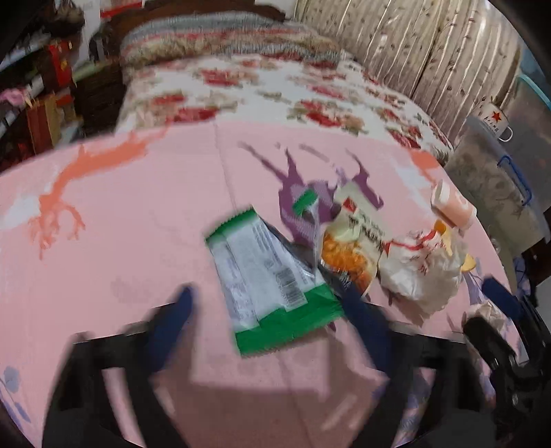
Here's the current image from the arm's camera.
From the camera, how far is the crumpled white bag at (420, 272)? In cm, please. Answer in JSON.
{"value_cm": 13.7}
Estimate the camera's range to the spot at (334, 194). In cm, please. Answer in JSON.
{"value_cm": 22.5}
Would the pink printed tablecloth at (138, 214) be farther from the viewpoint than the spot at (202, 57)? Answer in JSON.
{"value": false}
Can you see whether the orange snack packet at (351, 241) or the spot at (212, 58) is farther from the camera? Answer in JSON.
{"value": "spot at (212, 58)"}
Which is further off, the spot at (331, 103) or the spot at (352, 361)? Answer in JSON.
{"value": "spot at (331, 103)"}
